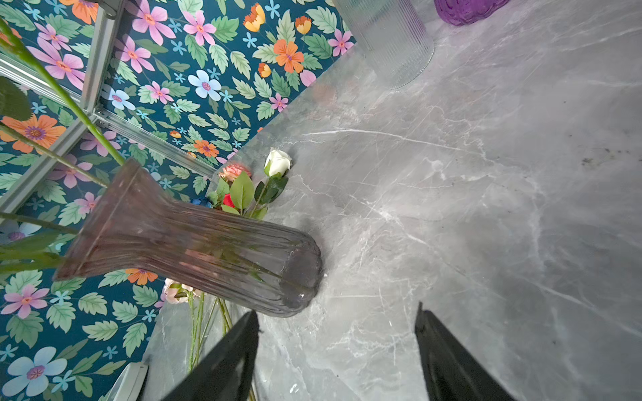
Operator: A robot reported the vase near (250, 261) as the less distant object compared with the white rosebud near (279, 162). Was that report accurate?
Robot: yes
Operator: Sorting the white rosebud and the vase by pixel row counted from the top, largest first, which ends up first in the list: the white rosebud or the vase?
Robot: the vase
